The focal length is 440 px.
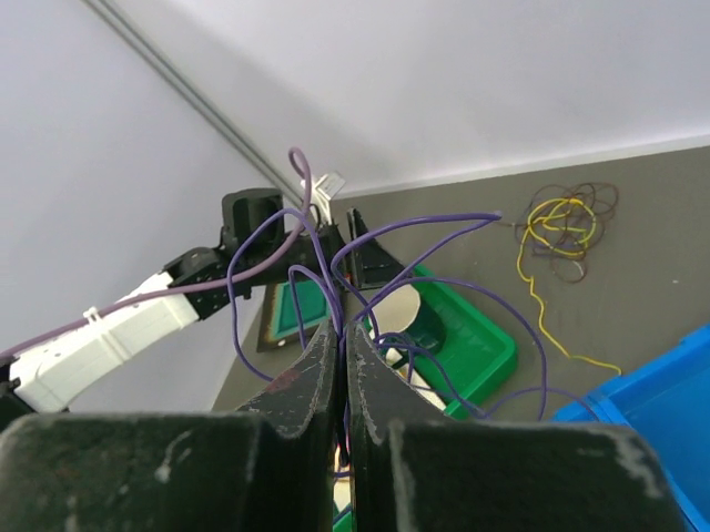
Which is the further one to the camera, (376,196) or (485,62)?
(376,196)

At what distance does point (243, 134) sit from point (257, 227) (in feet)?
2.047

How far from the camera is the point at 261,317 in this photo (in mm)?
987

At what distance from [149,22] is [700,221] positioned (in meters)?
0.993

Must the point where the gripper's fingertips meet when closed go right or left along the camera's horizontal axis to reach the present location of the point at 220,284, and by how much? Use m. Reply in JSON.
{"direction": "left", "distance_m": 0.145}

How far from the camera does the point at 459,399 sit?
0.531 m

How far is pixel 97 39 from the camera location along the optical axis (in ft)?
2.677

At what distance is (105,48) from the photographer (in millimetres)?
828

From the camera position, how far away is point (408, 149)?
35.11 inches

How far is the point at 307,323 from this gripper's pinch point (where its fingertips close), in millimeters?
728

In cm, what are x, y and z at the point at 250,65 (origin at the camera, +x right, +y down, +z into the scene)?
(-20.6, -40.1, 84.8)

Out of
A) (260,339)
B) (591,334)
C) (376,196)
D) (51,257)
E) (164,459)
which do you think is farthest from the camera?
(376,196)

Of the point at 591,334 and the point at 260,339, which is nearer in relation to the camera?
the point at 591,334

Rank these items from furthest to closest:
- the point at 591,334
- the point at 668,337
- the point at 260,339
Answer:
the point at 260,339 > the point at 591,334 > the point at 668,337

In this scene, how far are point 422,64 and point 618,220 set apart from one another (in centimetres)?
39.1

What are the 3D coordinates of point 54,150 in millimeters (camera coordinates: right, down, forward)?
(-536, -214, 767)

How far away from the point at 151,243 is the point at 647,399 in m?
0.884

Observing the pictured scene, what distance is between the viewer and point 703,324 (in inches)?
19.58

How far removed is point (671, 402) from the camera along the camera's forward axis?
0.472 meters

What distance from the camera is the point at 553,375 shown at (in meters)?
0.563

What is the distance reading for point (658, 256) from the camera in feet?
1.863

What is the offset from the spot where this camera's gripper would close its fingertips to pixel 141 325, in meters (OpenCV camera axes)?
(-0.224, 0.039, 0.312)

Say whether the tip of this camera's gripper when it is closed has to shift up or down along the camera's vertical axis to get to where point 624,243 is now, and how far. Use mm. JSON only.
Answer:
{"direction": "up", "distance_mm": 57}

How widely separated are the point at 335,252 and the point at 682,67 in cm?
52.5

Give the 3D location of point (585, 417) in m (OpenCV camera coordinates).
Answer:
(0.246, 0.158, 0.460)

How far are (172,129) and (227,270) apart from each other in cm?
59.3

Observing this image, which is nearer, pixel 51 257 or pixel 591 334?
pixel 591 334
